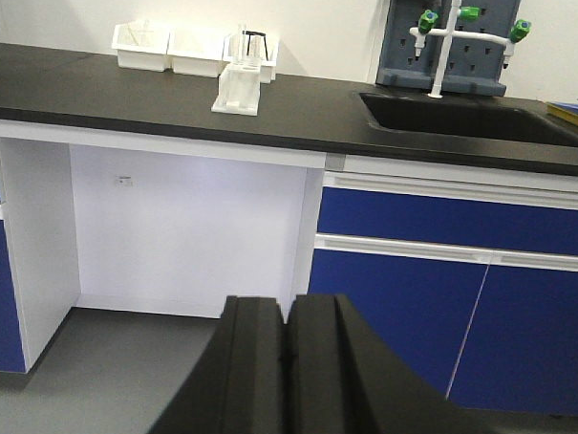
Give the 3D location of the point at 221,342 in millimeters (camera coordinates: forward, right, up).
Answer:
(93, -13, -24)

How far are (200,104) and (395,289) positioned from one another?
0.605 m

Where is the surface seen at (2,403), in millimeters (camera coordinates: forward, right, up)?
(1168, -699, -456)

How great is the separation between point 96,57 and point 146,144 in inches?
29.37

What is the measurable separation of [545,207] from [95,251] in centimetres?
120.6

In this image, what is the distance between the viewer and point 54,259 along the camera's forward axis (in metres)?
1.284

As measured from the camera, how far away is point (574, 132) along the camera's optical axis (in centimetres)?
119.7

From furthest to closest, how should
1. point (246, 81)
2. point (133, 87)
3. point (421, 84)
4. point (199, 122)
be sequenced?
point (421, 84)
point (133, 87)
point (246, 81)
point (199, 122)

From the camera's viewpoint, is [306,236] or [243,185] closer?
[306,236]

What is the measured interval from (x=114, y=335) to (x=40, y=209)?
46.2 cm

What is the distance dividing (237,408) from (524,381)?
1.321m

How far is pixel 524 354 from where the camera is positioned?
1161mm

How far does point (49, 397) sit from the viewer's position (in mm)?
1200

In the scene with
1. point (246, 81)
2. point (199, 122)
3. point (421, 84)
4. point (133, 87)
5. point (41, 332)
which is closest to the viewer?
point (199, 122)

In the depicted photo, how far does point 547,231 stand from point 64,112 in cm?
101.8

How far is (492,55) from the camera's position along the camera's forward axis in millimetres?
1539

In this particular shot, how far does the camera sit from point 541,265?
1.064 metres

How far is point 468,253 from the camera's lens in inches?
41.16

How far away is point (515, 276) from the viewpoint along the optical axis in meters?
1.073

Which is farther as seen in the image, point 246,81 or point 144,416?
point 144,416

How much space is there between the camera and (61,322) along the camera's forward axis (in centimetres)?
144.7

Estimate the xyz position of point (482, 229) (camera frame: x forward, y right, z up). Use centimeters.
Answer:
(102.4, 41.4, -2.7)

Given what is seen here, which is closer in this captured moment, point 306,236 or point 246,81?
point 246,81
